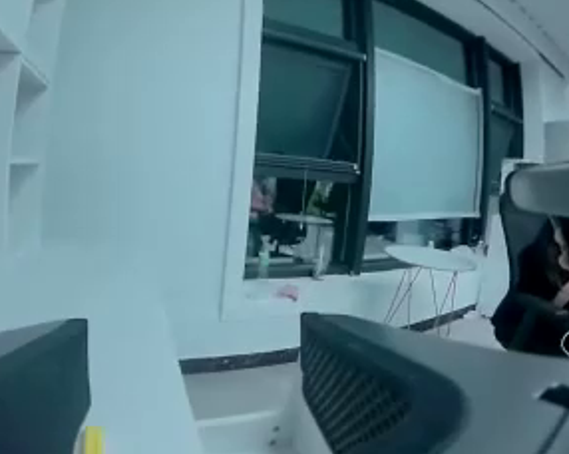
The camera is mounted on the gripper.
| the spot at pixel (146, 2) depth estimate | 0.937 meters |
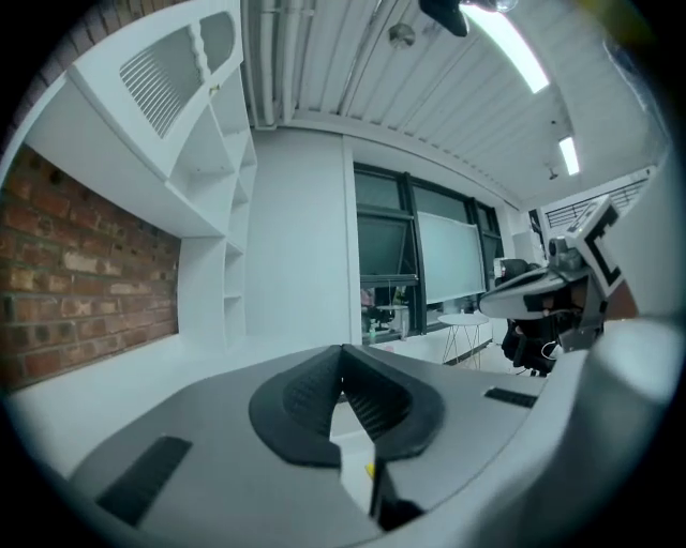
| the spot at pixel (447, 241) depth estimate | 2.094 meters |
